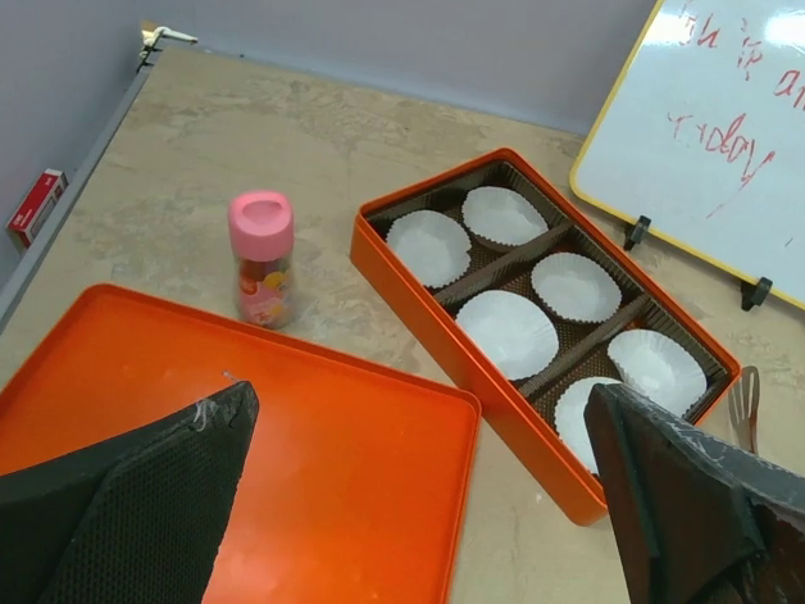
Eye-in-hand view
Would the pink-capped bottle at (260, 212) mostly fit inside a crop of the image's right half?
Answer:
no
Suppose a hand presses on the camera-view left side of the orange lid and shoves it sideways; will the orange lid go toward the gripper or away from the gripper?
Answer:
toward the gripper
